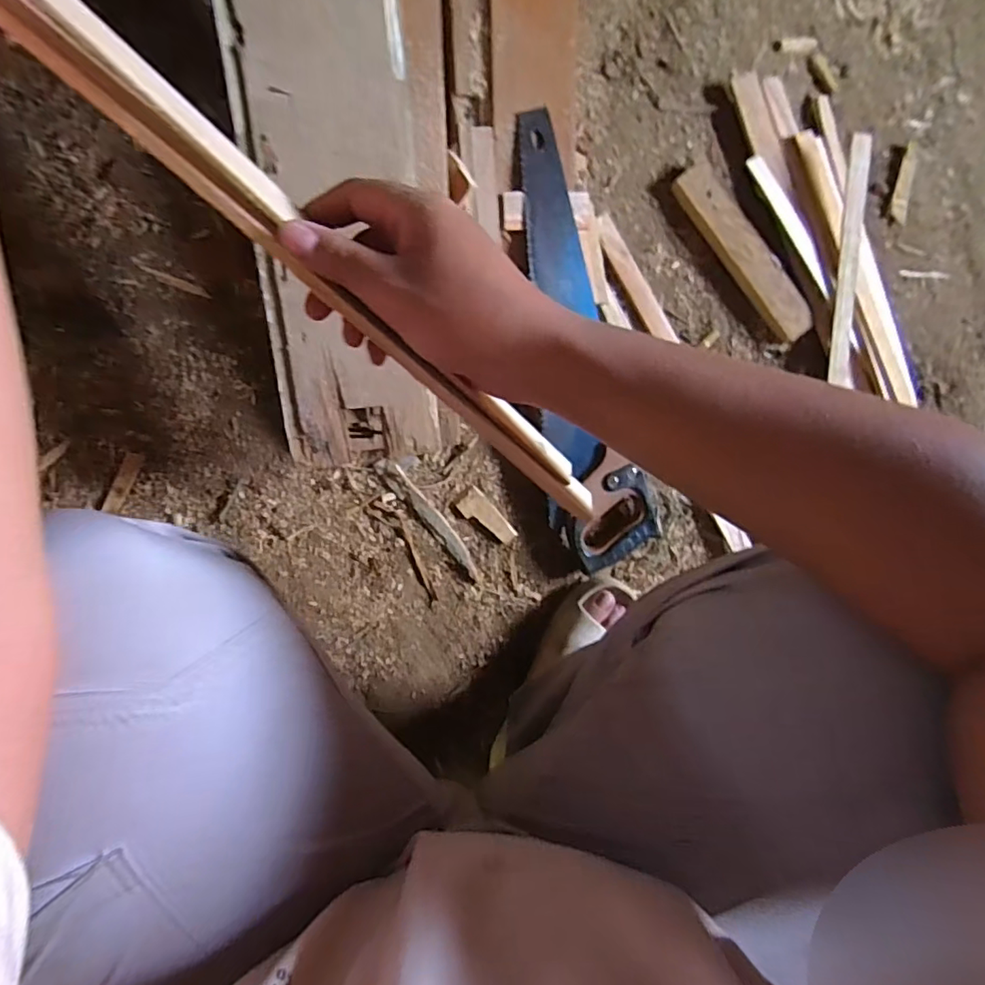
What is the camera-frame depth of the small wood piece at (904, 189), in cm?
76.2
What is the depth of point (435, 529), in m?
0.66
